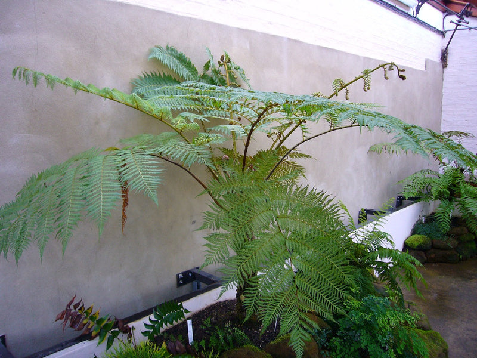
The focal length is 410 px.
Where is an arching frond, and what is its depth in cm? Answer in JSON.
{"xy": [175, 62], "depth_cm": 234.1}
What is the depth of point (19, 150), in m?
1.962
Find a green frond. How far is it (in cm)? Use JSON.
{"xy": [89, 89], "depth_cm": 180.4}
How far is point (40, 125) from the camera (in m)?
2.011
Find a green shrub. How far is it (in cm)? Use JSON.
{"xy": [222, 338], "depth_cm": 207.0}
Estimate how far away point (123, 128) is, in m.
2.277
